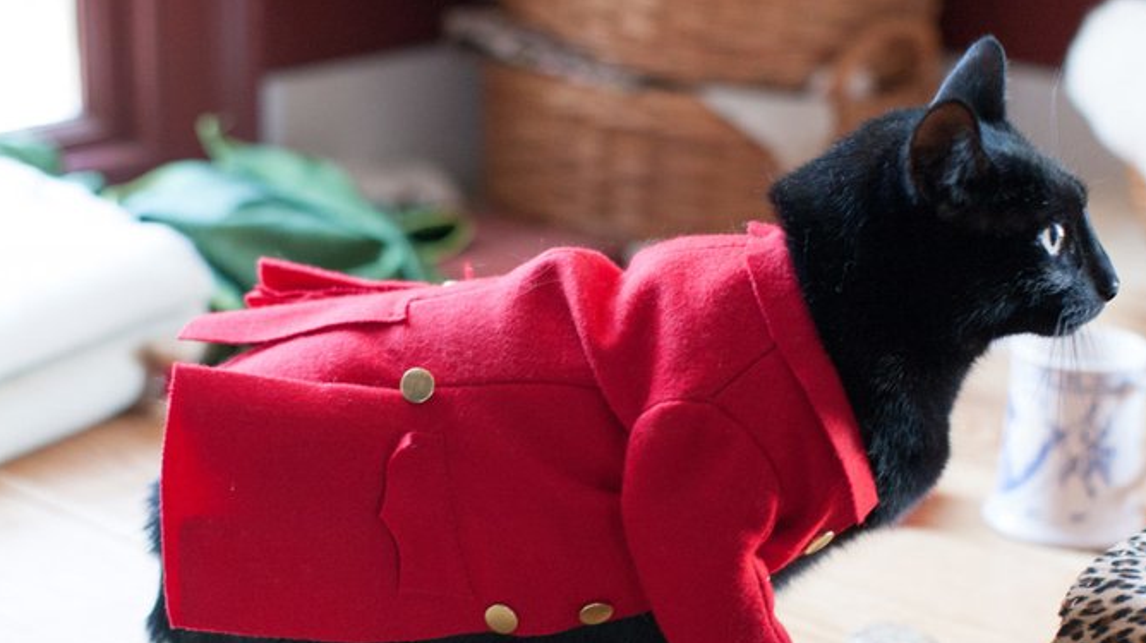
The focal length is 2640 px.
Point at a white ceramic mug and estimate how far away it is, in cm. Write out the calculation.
Position in the image: (1079, 438)
Endpoints: (1049, 542), (1112, 328)
Span in the image = √((1112 - 1049)² + (542 - 328)²) = 223 px
Physical span ≈ 11.2 cm
Distance = focal length × physical span / span in the image = 2640 × 11.2 / 223 = 132.6 cm
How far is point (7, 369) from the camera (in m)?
1.332
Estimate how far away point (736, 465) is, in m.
1.055
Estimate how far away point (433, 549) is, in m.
1.073
